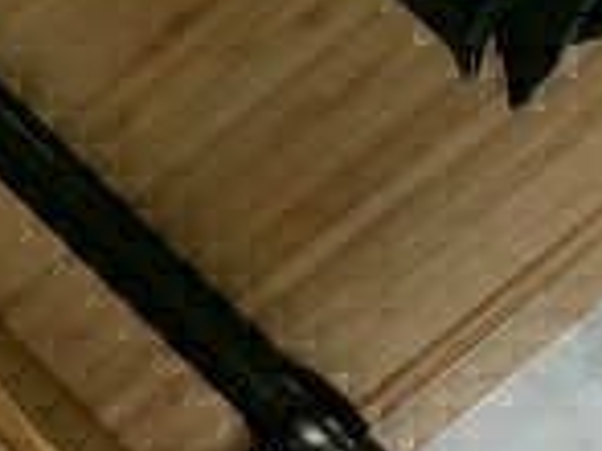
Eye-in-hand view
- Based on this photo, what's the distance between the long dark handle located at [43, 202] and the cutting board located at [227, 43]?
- 110 millimetres.
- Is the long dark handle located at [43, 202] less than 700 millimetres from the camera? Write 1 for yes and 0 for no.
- 1
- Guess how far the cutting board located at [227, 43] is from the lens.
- 453 millimetres.
